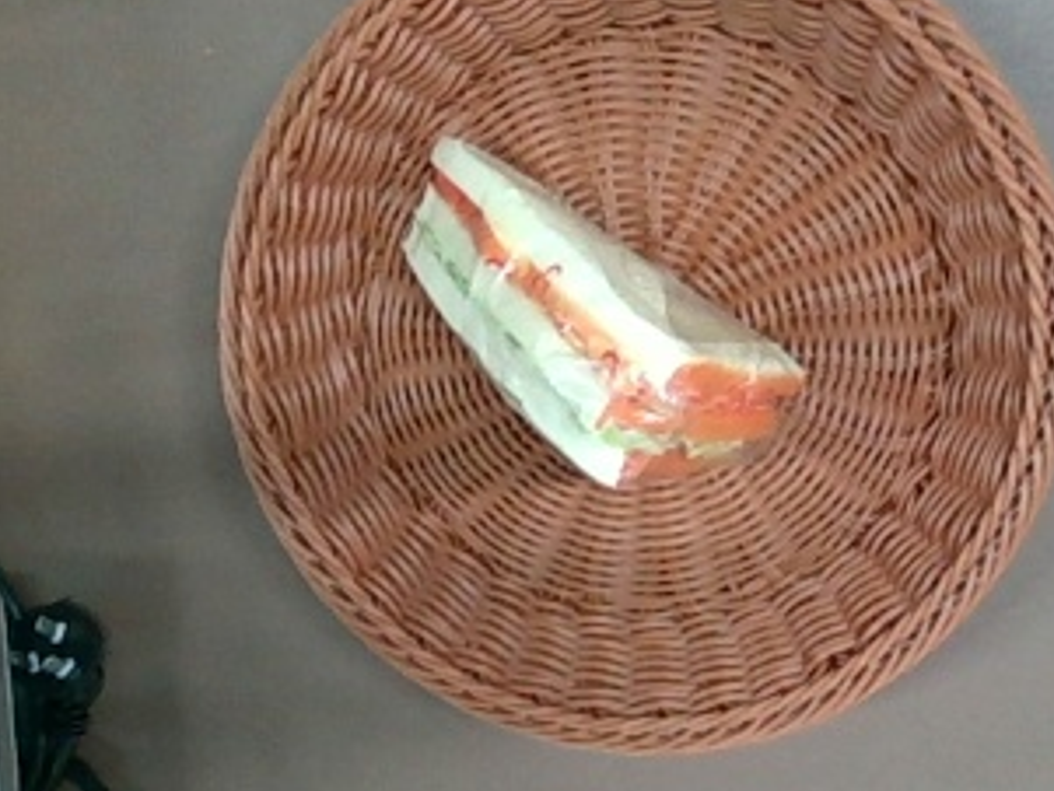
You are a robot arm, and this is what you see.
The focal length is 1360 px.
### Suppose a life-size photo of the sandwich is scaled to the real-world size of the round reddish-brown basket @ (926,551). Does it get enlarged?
yes

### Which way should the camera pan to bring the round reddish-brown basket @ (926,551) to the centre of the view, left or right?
right

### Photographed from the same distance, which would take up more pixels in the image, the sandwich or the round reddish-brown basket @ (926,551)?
the round reddish-brown basket

